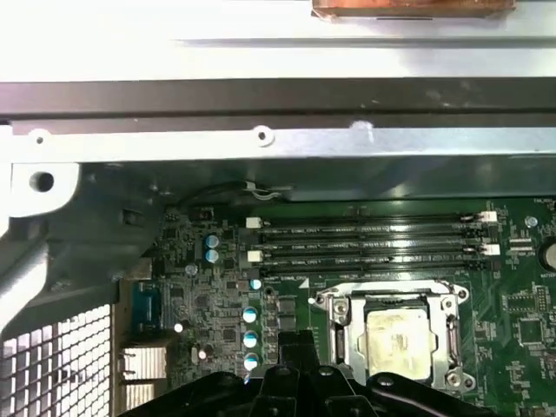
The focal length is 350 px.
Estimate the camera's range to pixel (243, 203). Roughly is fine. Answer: 22 cm
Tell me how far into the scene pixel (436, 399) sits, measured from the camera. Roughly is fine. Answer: 10 cm
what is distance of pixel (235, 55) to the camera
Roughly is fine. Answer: 26 cm
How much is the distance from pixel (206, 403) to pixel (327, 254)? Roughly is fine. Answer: 14 cm
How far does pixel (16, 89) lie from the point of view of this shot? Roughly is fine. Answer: 8 cm
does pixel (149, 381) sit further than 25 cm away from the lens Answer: no
